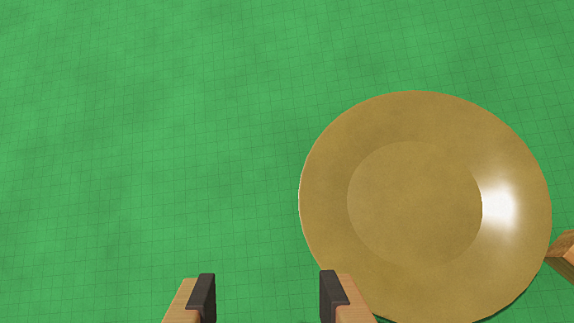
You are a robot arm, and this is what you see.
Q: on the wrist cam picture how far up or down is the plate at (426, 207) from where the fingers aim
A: up 0.9 cm
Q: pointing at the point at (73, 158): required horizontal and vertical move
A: left 20.9 cm, then up 4.3 cm
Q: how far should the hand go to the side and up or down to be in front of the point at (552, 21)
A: right 27.2 cm, then up 17.7 cm
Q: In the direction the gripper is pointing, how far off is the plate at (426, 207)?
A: about 13.3 cm
